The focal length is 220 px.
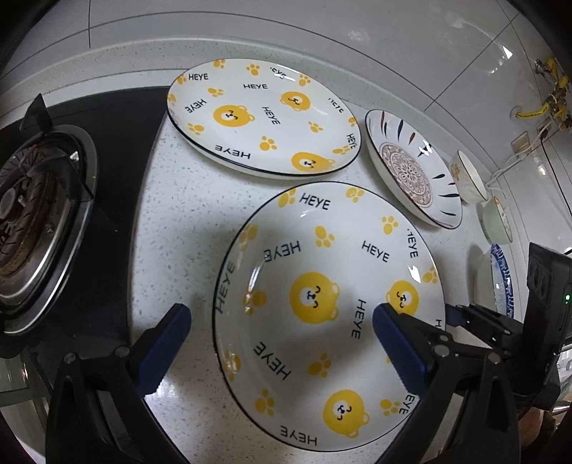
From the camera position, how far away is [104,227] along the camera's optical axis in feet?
0.400

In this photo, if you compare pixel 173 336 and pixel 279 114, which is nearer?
pixel 173 336

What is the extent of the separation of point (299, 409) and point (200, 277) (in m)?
0.113

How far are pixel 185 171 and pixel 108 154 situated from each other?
0.080 meters

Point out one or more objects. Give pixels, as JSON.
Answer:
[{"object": "blue-patterned plate", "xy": [500, 278]}, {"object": "small white bowl", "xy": [468, 178]}, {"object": "green bowl", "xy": [497, 221]}, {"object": "gas burner", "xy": [35, 221]}]

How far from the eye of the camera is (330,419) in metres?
0.114

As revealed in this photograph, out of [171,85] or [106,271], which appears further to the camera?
[171,85]

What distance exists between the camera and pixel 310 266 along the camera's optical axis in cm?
16.5

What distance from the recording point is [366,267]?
186mm

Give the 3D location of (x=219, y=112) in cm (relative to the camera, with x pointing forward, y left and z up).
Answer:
(19.7, 6.8, 13.5)

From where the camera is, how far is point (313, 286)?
6.29 inches

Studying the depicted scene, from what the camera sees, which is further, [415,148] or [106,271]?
[415,148]

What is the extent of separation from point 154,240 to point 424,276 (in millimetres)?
237

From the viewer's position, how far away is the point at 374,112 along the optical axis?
0.258 m

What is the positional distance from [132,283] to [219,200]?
93 millimetres

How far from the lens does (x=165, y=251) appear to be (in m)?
0.139

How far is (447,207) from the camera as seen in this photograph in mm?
270

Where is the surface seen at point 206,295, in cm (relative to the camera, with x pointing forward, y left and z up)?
(13.9, 5.2, -3.7)
